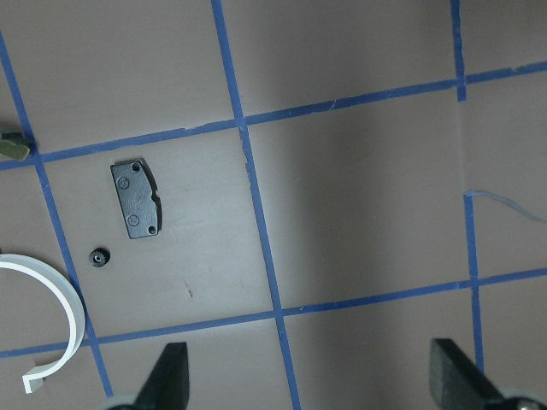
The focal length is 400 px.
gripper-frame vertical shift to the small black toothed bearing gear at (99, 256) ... Down: 37 mm
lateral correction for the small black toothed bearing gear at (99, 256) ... Left
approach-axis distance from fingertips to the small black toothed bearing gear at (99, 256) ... 304 mm
